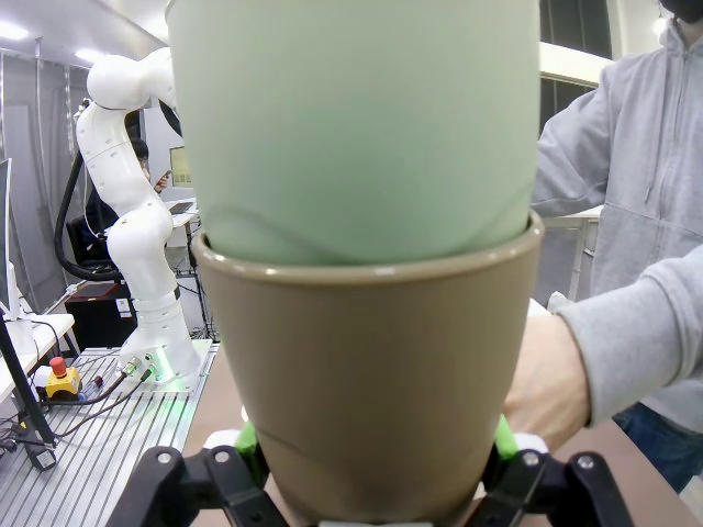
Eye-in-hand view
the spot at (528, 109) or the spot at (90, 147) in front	the spot at (528, 109)
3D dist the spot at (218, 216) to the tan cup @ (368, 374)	3.9 cm
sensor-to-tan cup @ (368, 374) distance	6.7 cm
